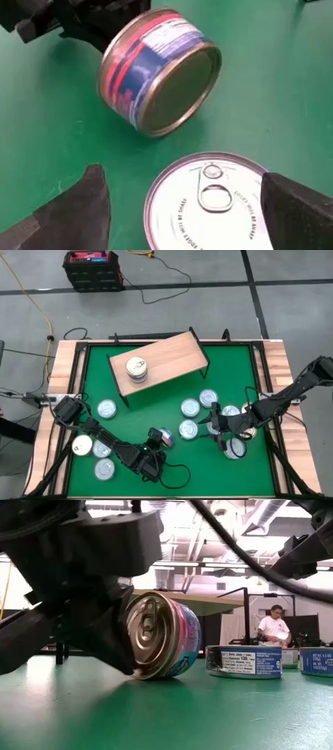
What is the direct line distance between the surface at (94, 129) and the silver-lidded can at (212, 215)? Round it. 12 centimeters
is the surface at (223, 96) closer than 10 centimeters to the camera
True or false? false
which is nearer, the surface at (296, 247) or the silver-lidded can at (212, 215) the surface at (296, 247)
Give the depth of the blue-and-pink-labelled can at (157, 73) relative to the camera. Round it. 21 centimeters
